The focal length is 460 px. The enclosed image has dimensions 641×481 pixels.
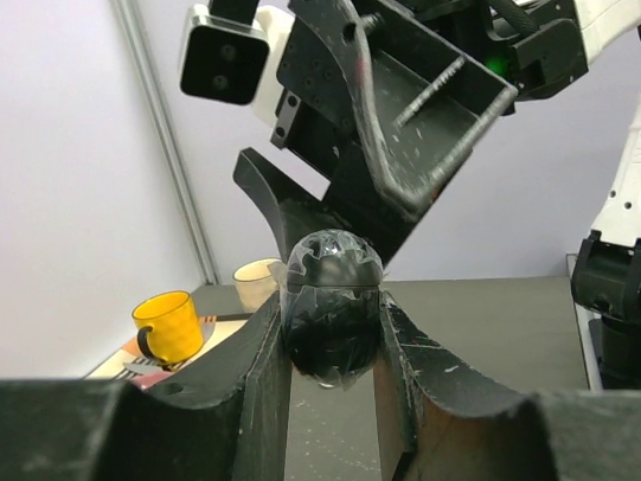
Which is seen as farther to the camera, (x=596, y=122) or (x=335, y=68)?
(x=596, y=122)

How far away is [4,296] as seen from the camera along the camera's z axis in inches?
26.20

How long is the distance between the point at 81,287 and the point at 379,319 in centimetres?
78.2

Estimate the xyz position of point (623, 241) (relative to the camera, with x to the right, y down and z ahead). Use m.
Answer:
(0.275, 0.001, 0.410)

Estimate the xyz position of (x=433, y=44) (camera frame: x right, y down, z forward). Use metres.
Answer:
(0.044, -0.076, 0.179)

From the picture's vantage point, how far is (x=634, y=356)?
43.3 cm

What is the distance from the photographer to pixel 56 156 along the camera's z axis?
752mm

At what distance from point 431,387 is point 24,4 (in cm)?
89.0

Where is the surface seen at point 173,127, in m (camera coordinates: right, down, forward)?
(-0.303, -0.233, 0.958)

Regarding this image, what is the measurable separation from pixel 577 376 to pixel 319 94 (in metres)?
0.447

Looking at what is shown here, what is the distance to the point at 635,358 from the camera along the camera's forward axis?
43.3 centimetres

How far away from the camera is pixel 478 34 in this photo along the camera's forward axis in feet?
0.901

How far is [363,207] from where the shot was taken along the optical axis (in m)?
0.236

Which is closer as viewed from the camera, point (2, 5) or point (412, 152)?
point (412, 152)

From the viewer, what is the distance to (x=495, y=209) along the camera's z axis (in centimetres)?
75.5

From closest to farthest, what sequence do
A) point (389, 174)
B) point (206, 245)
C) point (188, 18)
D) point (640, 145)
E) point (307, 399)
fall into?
point (389, 174), point (188, 18), point (640, 145), point (307, 399), point (206, 245)

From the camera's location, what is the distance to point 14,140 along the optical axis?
694 millimetres

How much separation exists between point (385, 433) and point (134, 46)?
975 mm

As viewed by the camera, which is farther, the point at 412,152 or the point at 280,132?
the point at 280,132

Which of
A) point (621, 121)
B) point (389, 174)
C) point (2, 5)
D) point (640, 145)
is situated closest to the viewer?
point (389, 174)

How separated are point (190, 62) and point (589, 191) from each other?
0.660 m

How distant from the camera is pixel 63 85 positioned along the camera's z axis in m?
0.771

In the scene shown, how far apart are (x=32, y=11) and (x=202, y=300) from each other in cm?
56.2
